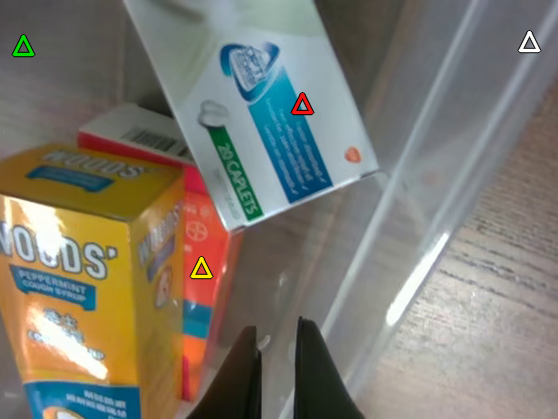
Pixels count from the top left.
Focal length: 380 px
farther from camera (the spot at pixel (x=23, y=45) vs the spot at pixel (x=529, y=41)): The spot at pixel (x=23, y=45)
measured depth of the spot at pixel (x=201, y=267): 16.0 centimetres
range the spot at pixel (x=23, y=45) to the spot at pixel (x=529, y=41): 21.4 centimetres
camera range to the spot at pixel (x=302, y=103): 11.0 centimetres
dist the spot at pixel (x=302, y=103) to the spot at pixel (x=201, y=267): 8.5 centimetres
